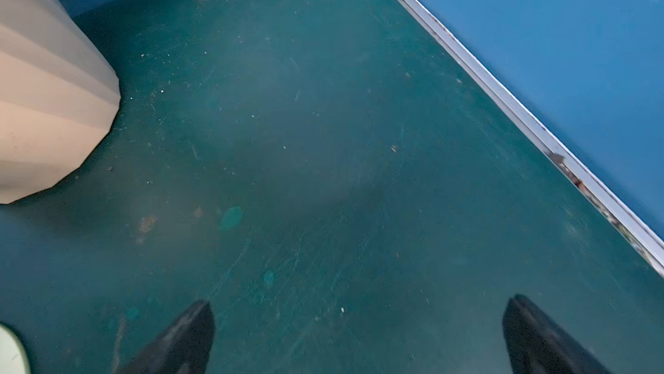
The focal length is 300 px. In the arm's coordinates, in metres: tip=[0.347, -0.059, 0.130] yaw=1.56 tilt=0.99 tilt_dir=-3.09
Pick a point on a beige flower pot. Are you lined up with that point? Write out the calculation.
Beige flower pot: at (2, 80)
Going straight down, the gripper lands at: (372, 326)
Gap right in the image: about -0.232 m
Gap up in the image: about 0.123 m
Image right, in the arm's axes = (cos(yaw), sin(yaw)) = (cos(1.56), sin(1.56)) = (0.011, 1.000)
Image up, in the arm's axes = (-sin(yaw), cos(yaw)) = (-1.000, 0.011)
Move = gap right * image right + gap up * image up = -0.232 * (0.011, 1.000) + 0.123 * (-1.000, 0.011) = (-0.126, -0.231) m
Goal = tip + move = (0.347, -0.059) + (-0.126, -0.231) = (0.221, -0.290) m
Length of the move = sqrt((-0.126)^2 + (-0.231)^2) = 0.263 m
Lined up (within 0.02 m)? 0.263 >= 0.02, so no
